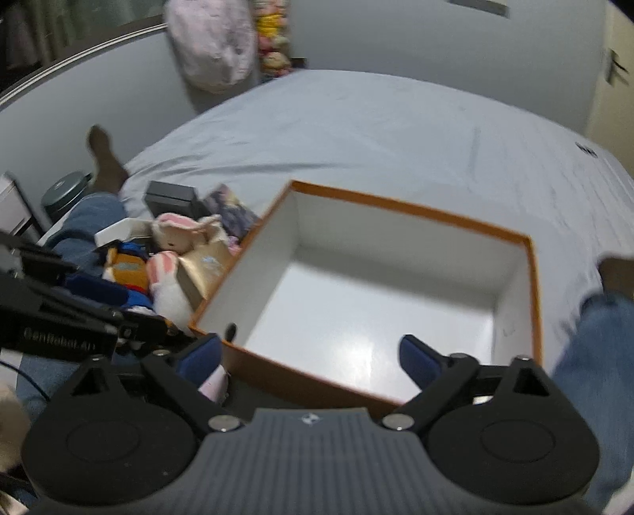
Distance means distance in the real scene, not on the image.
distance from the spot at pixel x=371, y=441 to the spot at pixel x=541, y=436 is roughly 0.039 metres
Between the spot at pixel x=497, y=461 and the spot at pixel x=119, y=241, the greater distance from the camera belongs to the spot at pixel x=119, y=241.
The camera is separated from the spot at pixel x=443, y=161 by 0.735 metres.
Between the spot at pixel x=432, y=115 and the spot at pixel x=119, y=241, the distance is 1.059 metres.
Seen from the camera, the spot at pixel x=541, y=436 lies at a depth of 0.043 metres.
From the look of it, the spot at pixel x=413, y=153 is 0.763 metres from the camera.
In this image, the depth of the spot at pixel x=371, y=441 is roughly 0.051 metres.
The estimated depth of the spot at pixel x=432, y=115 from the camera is 0.950 metres.
